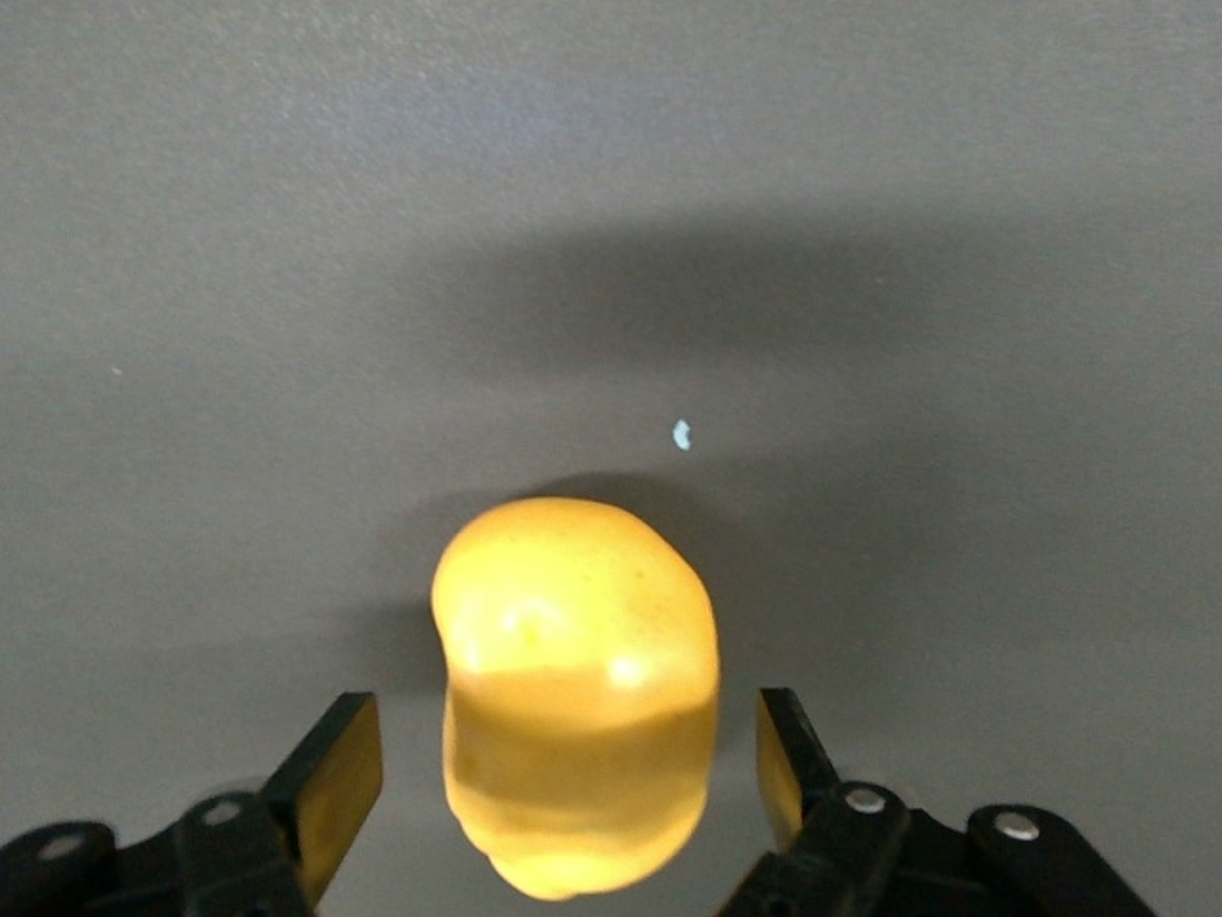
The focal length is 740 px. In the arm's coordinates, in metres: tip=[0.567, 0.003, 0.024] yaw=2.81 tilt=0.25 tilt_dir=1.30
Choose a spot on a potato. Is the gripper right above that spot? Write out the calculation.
Potato: pixel (573, 671)
Going straight down, the gripper lands at: (570, 746)
Gap right in the picture ≈ 0.003 m
Gap up in the picture ≈ 0.033 m
Picture right, in the arm's axes = (cos(yaw), sin(yaw)) = (cos(2.81), sin(2.81)) = (-0.946, 0.326)
Picture up, in the arm's axes = (-sin(yaw), cos(yaw)) = (-0.326, -0.946)
Move = gap right × picture right + gap up × picture up = 0.003 × (-0.946, 0.326) + 0.033 × (-0.326, -0.946) = (-0.014, -0.030) m
Goal = tip + move = (0.567, 0.003) + (-0.014, -0.030) = (0.553, -0.027) m
Length of the move = √((-0.014)² + (-0.030)²) = 0.033 m
Lined up (within 0.02 m)? 0.033 ≥ 0.02, so no
